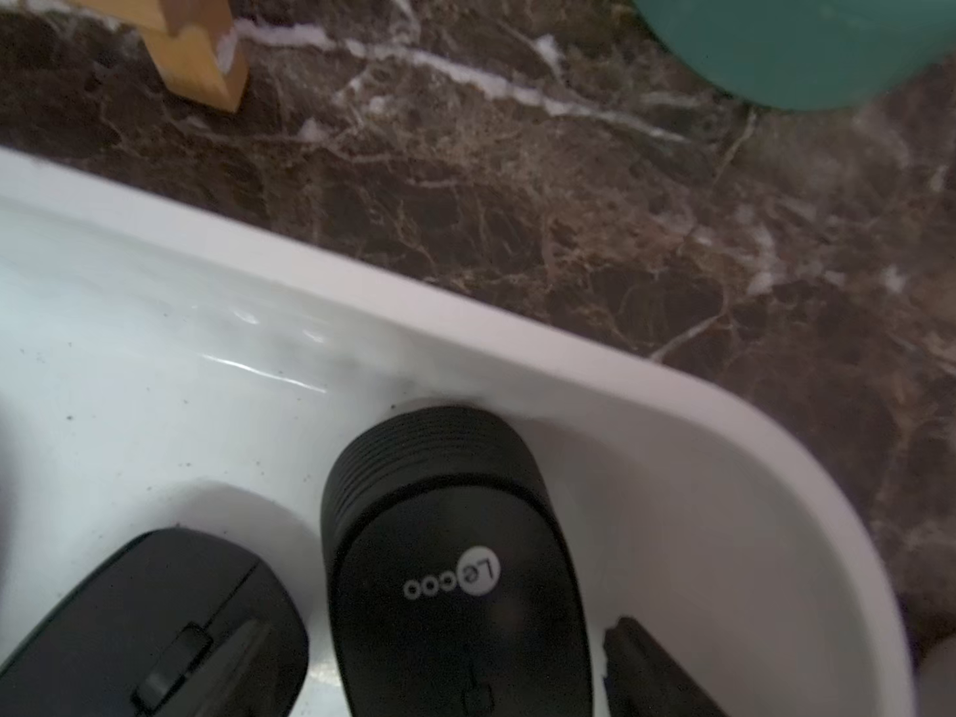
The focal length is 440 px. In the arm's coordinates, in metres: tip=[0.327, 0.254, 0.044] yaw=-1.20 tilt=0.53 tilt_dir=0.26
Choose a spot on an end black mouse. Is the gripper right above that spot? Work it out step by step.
End black mouse: at (456, 580)
Where the gripper would land: (436, 648)
Gap right in the image: about 0.003 m
Gap up in the image: about 0.014 m
Image right, in the arm's axes = (cos(yaw), sin(yaw)) = (cos(-1.20), sin(-1.20)) = (0.362, -0.932)
Image up, in the arm's axes = (-sin(yaw), cos(yaw)) = (0.932, 0.362)
Move = gap right * image right + gap up * image up = 0.003 * (0.362, -0.932) + 0.014 * (0.932, 0.362) = (0.014, 0.002) m
New position = tip + move = (0.327, 0.254) + (0.014, 0.002) = (0.341, 0.256) m
Distance to move = sqrt(0.014^2 + 0.002^2) = 0.014 m
Lined up (within 0.02 m)? 0.014 < 0.02, so yes
